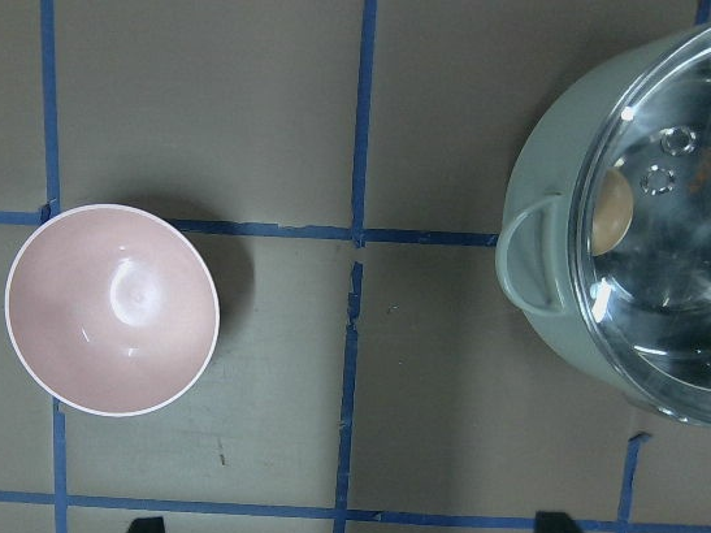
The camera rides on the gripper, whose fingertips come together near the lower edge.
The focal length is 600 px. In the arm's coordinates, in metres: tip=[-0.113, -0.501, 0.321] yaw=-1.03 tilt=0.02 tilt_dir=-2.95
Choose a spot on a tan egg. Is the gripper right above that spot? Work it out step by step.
Tan egg: at (614, 204)
Where the gripper would land: (320, 331)
Gap right in the image ≈ 0.191 m
Gap up in the image ≈ 0.092 m
Image right, in the arm's axes = (cos(yaw), sin(yaw)) = (cos(-1.03), sin(-1.03)) = (0.515, -0.857)
Image up, in the arm's axes = (-sin(yaw), cos(yaw)) = (0.857, 0.515)
Move = gap right * image right + gap up * image up = 0.191 * (0.515, -0.857) + 0.092 * (0.857, 0.515) = (0.177, -0.116) m
Goal = tip + move = (-0.113, -0.501) + (0.177, -0.116) = (0.064, -0.617) m
Length of the move = sqrt(0.177^2 + (-0.116)^2) = 0.212 m
Lined up (within 0.02 m)? 0.212 >= 0.02, so no
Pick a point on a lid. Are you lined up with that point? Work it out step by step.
Lid: at (640, 233)
Where the gripper would land: (320, 331)
Gap right in the image ≈ 0.228 m
Gap up in the image ≈ 0.073 m
Image right, in the arm's axes = (cos(yaw), sin(yaw)) = (cos(-1.03), sin(-1.03)) = (0.515, -0.857)
Image up, in the arm's axes = (-sin(yaw), cos(yaw)) = (0.857, 0.515)
Move = gap right * image right + gap up * image up = 0.228 * (0.515, -0.857) + 0.073 * (0.857, 0.515) = (0.180, -0.158) m
Goal = tip + move = (-0.113, -0.501) + (0.180, -0.158) = (0.067, -0.659) m
Length of the move = sqrt(0.180^2 + (-0.158)^2) = 0.240 m
Lined up (within 0.02 m)? 0.240 >= 0.02, so no
